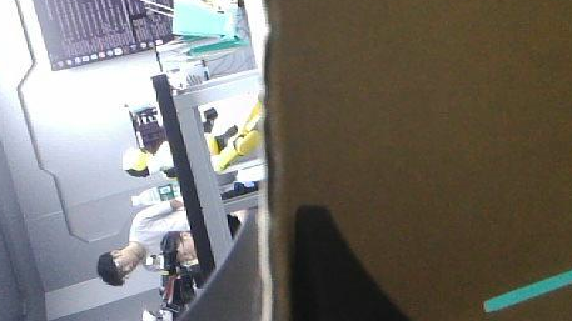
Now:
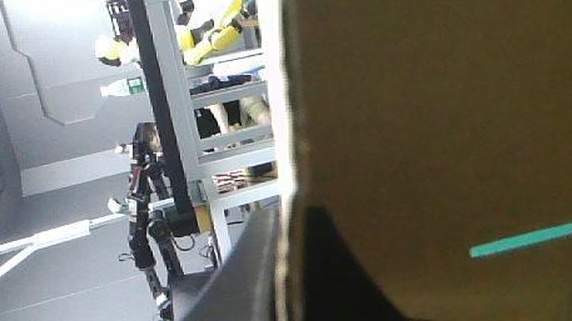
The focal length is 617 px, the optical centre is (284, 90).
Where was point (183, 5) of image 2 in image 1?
[206, 113]
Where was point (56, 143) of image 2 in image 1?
[82, 262]
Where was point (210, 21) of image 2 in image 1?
[234, 127]
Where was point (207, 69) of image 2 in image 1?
[230, 176]
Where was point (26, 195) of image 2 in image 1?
[51, 319]
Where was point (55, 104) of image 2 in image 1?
[80, 220]
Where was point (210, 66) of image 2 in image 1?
[234, 174]
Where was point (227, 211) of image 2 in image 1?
hidden
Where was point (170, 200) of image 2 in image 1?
hidden
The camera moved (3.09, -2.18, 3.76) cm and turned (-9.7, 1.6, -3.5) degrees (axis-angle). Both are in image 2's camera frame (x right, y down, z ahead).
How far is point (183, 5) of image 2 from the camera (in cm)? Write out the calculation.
Same point in image 1: (206, 113)
Lens distortion: small
Corrected for the turn = (206, 113) rotated by (9.7, -1.6, 3.5) degrees = (190, 3)
Parallax in x = 190 - 183 = 7 px, too small to triangulate
Depth: about 345.1 cm
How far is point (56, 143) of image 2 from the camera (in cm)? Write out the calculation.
Same point in image 1: (82, 262)
Lens distortion: small
Corrected for the turn = (82, 262) rotated by (9.7, -1.6, 3.5) degrees = (62, 142)
Parallax in x = 62 - 56 = 6 px, too small to triangulate
Depth: about 547.4 cm
